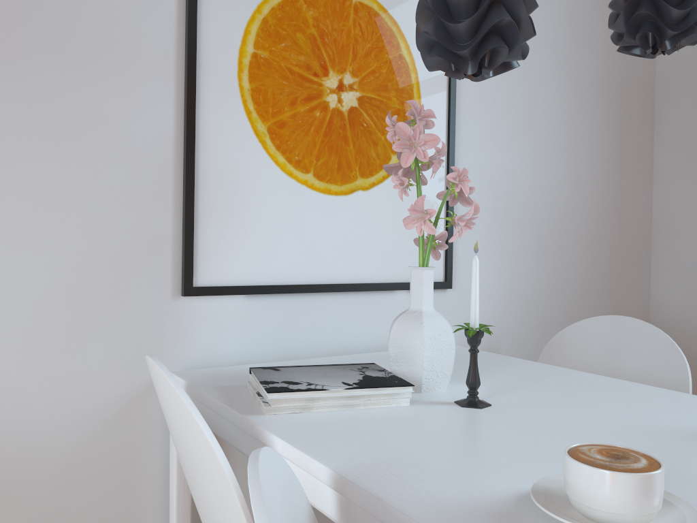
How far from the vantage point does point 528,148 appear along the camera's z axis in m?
1.94

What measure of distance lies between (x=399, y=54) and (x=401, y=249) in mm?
531

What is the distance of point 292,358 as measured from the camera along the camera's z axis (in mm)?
1499

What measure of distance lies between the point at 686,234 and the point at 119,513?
2.08 metres

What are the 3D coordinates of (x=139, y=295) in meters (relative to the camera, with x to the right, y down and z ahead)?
(-0.41, 0.09, 1.30)

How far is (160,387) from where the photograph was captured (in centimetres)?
93

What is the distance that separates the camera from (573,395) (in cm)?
115

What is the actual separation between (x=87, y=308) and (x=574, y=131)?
1.65 m

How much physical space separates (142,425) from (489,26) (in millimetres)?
1043

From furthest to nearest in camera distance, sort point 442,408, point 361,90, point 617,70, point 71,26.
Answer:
point 617,70 → point 361,90 → point 71,26 → point 442,408

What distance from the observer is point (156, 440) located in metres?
1.32

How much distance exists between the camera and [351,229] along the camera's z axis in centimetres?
157

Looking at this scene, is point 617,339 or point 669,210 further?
point 669,210

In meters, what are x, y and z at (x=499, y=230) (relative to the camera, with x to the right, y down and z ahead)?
(0.53, -0.08, 1.88)

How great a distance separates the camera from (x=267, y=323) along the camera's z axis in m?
1.46

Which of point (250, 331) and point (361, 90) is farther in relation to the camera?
point (361, 90)

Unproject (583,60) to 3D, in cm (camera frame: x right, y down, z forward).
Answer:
(87, -67, 208)

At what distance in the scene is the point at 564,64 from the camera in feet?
6.65

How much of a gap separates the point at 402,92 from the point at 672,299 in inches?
54.4

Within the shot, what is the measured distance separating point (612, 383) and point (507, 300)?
65 cm

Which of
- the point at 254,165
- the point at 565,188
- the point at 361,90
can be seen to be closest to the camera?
the point at 254,165

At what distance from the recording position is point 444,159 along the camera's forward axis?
5.71ft

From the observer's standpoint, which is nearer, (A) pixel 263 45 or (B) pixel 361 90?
(A) pixel 263 45
